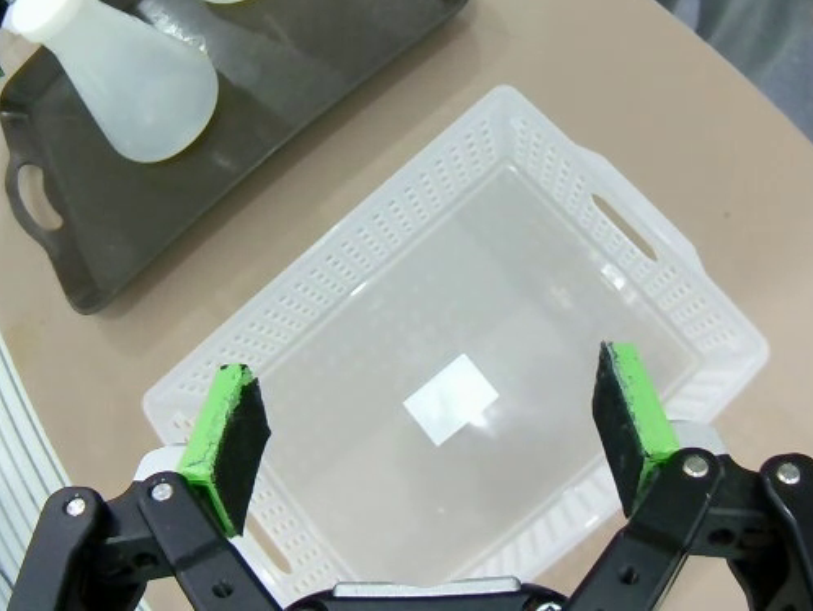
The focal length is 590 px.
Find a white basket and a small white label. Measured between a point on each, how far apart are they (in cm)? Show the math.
White basket: at (503, 154), depth ~ 38.9 cm
Small white label: at (456, 397), depth ~ 36.3 cm
Offset across the image ~ 16.0 cm
Depth offset = 38.9 - 36.3 = 2.6 cm
Distance = sqrt(offset across the image**2 + depth offset**2) = sqrt(16.0**2 + 2.6**2) = 16.2 cm
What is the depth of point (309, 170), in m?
0.425
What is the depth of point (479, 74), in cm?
42.3
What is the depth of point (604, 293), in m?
0.366
